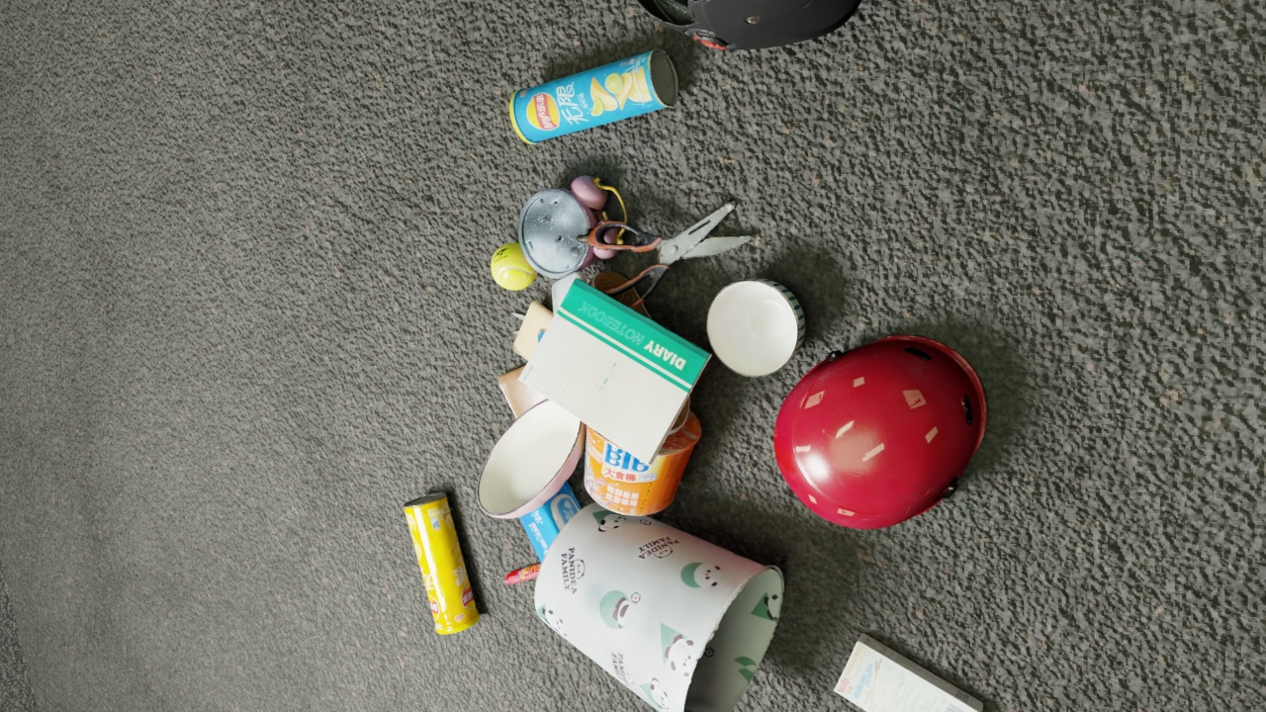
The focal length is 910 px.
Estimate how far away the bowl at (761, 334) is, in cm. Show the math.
Edges: (706, 328), (805, 328)
Actual span across the line of sight ≈ 11.7 cm
Span in the image = 805 - 706 = 99 px
Depth = focal length · actual span / span in the image = 910 · 11.7 / 99 = 107.5 cm
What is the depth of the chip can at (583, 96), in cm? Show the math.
Edges: (511, 124), (677, 74)
Actual span across the line of sight ≈ 21.6 cm
Span in the image = √((677 - 511)² + (124 - 74)²) = 173 px
Depth = focal length · actual span / span in the image = 910 · 21.6 / 173 = 113.6 cm
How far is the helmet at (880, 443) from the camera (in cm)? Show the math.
Edges: (773, 432), (985, 431)
Actual span across the line of sight ≈ 23.5 cm
Span in the image = √((985 - 773)² + (432 - 431)²) = 212 px
Depth = focal length · actual span / span in the image = 910 · 23.5 / 212 = 100.9 cm
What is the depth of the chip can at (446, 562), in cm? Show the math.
Edges: (423, 496), (459, 631)
Actual span across the line of sight ≈ 22.3 cm
Span in the image = √((459 - 423)² + (631 - 496)²) = 140 px
Depth = focal length · actual span / span in the image = 910 · 22.3 / 140 = 144.9 cm
